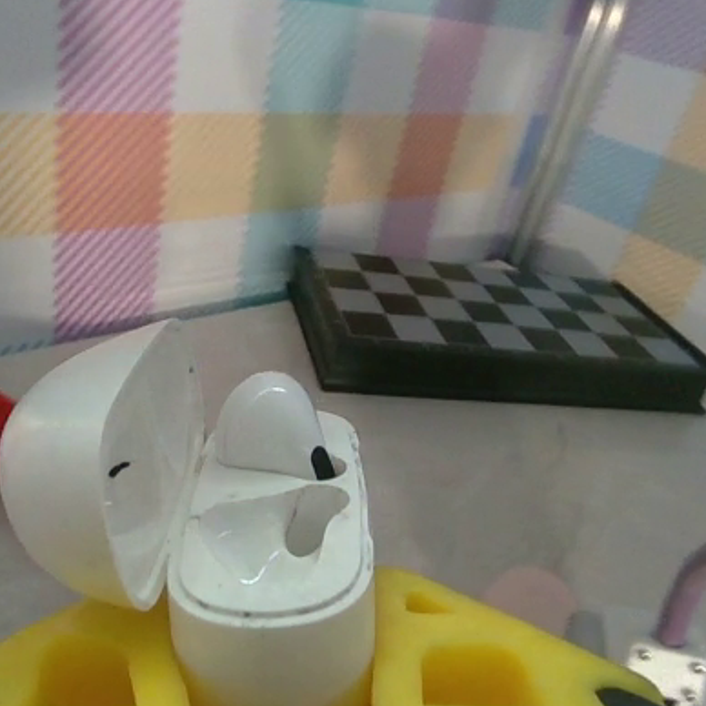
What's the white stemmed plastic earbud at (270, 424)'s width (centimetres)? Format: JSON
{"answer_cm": 1.2}
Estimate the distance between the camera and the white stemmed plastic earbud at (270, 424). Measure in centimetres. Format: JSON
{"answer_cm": 8.5}
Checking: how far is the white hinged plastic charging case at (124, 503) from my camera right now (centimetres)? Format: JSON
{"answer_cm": 6.6}
